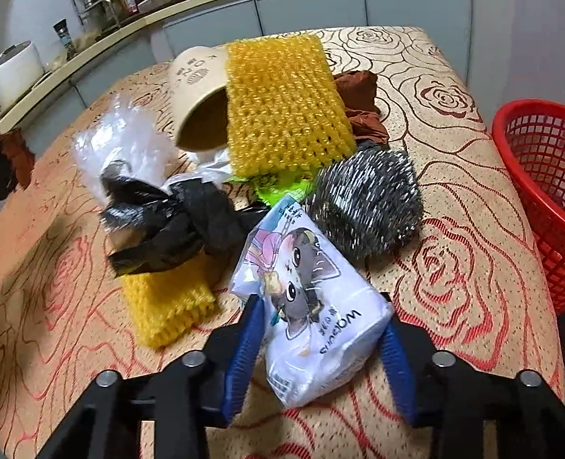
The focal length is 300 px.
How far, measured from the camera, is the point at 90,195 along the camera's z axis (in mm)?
255

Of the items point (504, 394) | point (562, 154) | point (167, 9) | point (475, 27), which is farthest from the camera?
point (167, 9)

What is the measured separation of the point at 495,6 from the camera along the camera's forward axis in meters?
0.54

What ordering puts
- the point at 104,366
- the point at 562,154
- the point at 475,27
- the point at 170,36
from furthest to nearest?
the point at 170,36 > the point at 475,27 > the point at 562,154 > the point at 104,366

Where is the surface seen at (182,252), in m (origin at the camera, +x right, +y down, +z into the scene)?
(-0.045, 0.010, 0.131)

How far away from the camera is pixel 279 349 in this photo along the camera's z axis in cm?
10.4

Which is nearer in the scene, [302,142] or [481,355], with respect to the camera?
[481,355]

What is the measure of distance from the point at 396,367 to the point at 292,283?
0.05 meters

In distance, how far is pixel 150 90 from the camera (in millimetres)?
419

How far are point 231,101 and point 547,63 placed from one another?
3.252ft

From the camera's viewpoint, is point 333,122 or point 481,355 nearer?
point 481,355

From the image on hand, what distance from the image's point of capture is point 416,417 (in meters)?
0.06

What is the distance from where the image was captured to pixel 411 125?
0.21 metres

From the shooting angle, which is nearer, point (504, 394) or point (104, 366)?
point (504, 394)

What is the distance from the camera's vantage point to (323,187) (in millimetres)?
129

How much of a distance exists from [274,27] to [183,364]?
42.73 inches

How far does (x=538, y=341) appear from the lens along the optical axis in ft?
0.30

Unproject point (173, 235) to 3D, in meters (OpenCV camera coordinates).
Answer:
(-0.047, 0.003, 0.124)

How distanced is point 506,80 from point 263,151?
917 mm

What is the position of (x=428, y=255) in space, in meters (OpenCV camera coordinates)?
(0.071, 0.013, 0.136)

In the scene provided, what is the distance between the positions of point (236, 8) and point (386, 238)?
1.06 m

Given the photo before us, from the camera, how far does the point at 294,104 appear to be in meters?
0.15

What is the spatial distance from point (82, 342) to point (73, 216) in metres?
0.14
